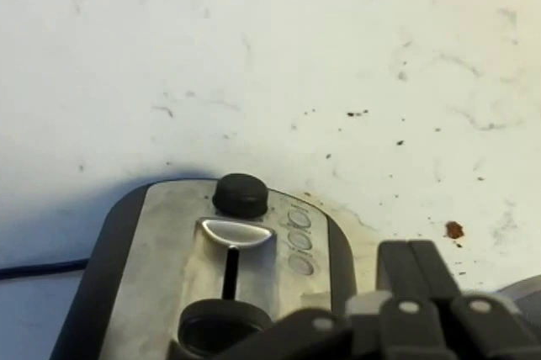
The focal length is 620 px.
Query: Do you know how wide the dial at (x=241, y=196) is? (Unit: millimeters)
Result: Close to 27 millimeters.
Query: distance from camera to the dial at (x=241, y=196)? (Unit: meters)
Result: Its depth is about 0.32 meters.
